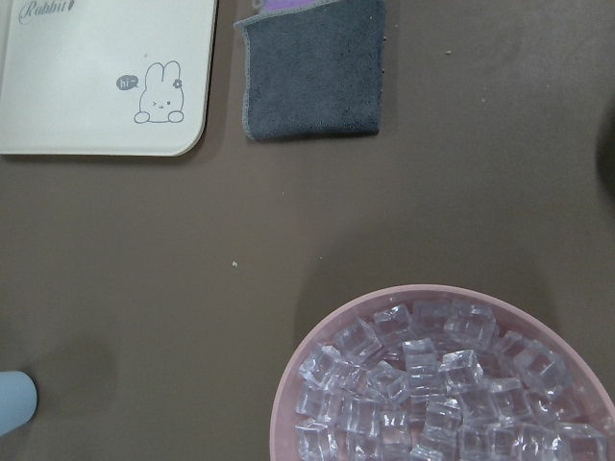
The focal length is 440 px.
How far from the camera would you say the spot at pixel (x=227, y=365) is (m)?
Roughly 0.406 meters from the viewpoint.
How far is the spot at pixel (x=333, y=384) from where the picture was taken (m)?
That's 0.304 meters.
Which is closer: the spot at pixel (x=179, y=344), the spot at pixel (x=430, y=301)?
It looks like the spot at pixel (x=430, y=301) is nearer.
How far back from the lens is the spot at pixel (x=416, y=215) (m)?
Depth: 0.360 meters.
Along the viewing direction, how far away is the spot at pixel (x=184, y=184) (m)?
I'd estimate 0.435 meters.
